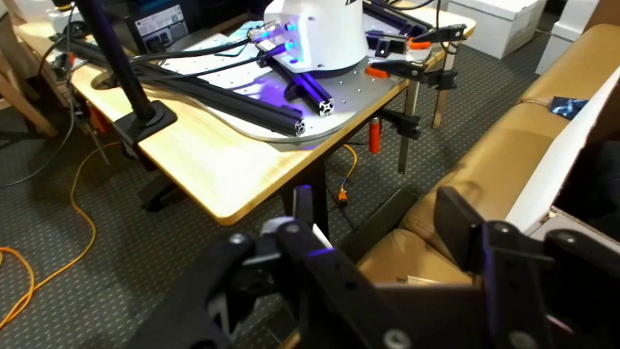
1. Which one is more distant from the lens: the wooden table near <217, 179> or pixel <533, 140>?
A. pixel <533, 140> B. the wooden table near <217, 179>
A
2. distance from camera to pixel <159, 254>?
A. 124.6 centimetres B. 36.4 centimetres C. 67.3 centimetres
A
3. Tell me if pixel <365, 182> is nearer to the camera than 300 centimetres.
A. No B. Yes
B
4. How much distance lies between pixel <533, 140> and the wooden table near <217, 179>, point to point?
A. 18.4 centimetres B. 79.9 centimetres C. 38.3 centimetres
B
